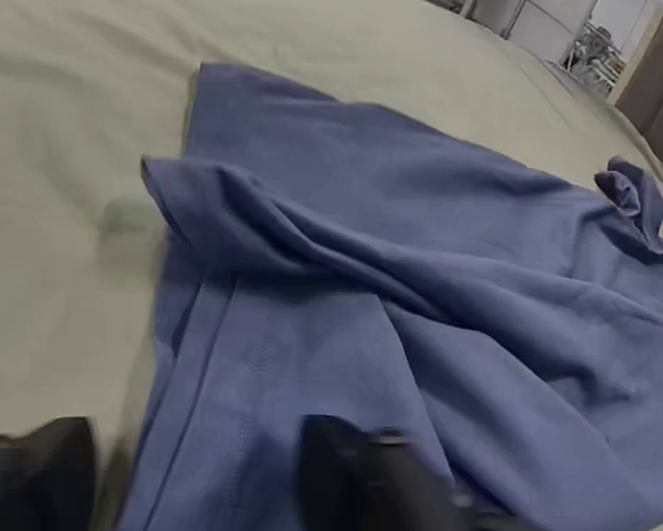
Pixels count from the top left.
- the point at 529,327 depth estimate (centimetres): 19
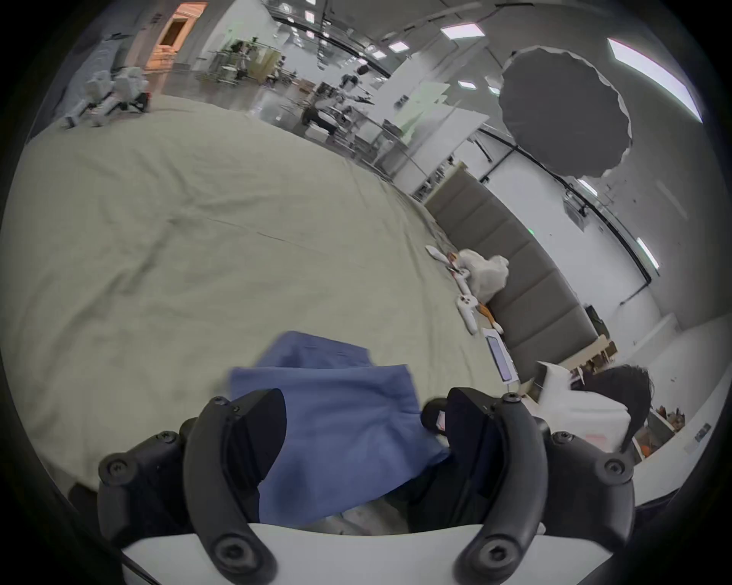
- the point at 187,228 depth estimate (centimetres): 23
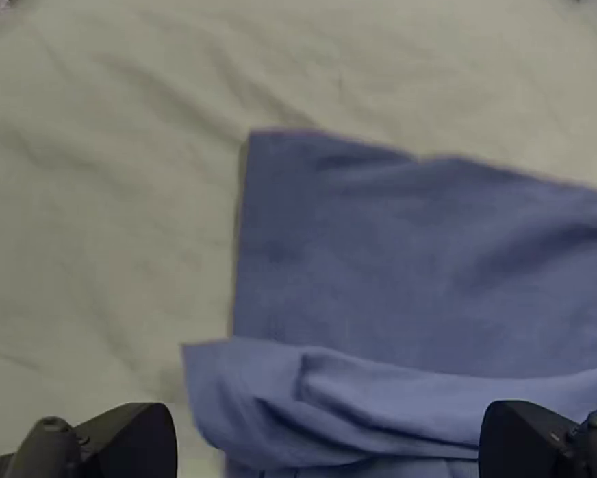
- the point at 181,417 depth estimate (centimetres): 14
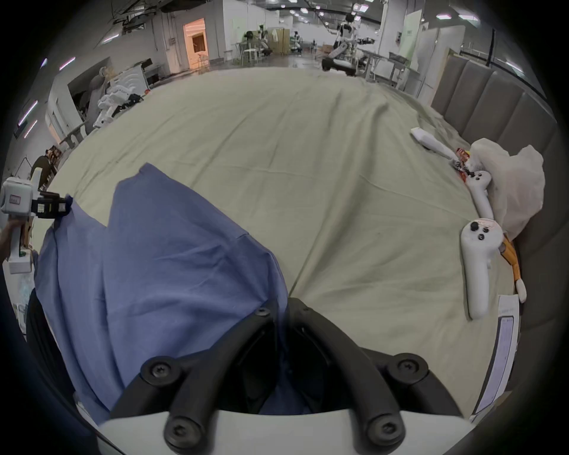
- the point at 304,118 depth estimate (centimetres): 24
